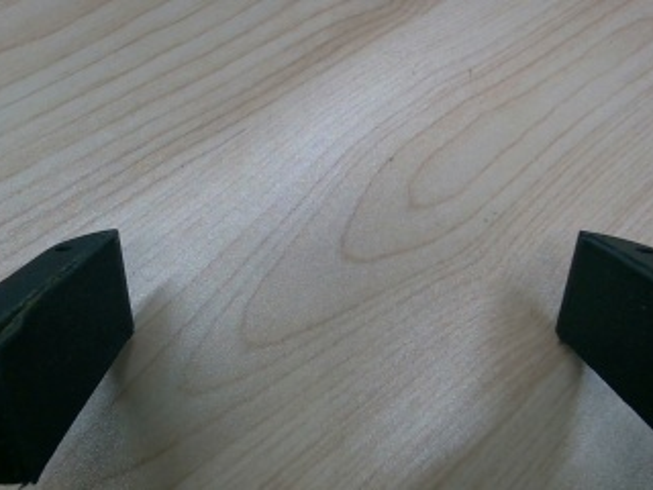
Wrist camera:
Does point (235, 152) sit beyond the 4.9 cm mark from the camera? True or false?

true

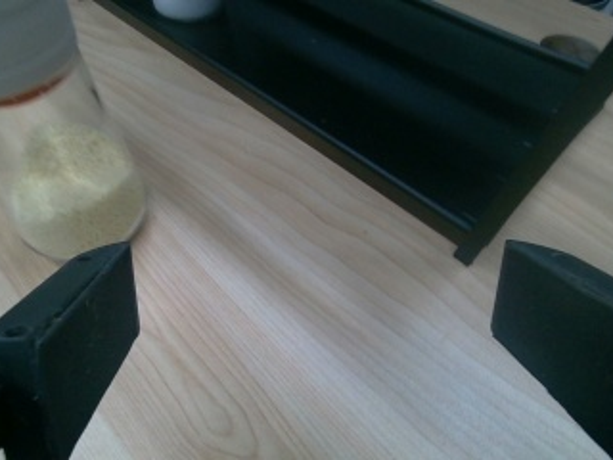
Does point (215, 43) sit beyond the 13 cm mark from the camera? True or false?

true

